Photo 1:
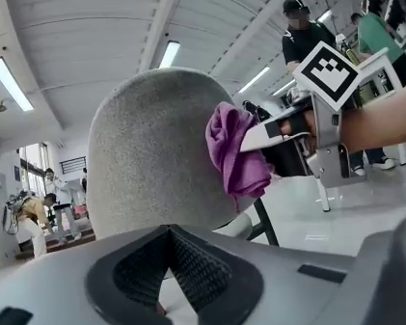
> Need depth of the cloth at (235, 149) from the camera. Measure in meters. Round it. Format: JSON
{"result_m": 0.20}
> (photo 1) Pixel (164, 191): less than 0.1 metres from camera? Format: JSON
{"result": false}
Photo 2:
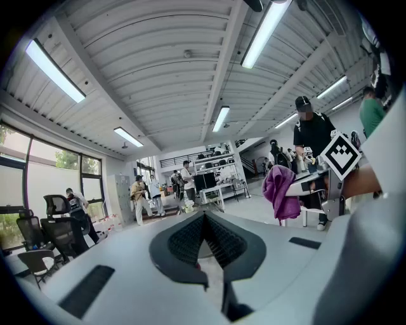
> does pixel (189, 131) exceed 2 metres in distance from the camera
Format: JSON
{"result": true}
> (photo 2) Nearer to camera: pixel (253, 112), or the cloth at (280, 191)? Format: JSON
{"result": "cloth at (280, 191)"}
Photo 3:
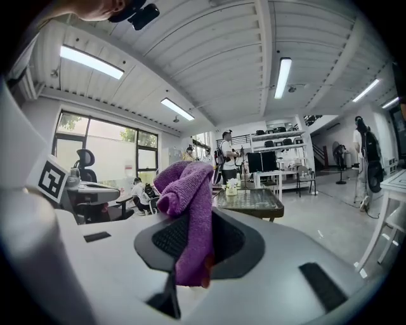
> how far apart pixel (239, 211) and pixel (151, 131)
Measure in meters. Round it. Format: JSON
{"result_m": 4.19}
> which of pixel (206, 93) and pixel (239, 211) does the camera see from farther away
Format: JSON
{"result": "pixel (206, 93)"}
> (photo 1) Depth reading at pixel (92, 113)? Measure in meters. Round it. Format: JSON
{"result_m": 2.91}
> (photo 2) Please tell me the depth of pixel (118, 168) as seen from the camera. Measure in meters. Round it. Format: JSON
{"result_m": 3.43}
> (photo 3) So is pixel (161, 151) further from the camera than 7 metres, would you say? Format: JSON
{"result": false}
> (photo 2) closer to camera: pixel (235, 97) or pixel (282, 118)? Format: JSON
{"result": "pixel (235, 97)"}
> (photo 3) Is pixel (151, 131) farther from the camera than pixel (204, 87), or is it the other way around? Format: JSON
{"result": "pixel (151, 131)"}
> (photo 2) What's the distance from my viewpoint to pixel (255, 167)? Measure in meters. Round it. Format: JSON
{"result_m": 5.22}
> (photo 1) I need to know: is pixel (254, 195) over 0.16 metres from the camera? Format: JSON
{"result": true}
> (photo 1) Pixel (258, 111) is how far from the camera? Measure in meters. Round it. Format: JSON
{"result_m": 2.50}
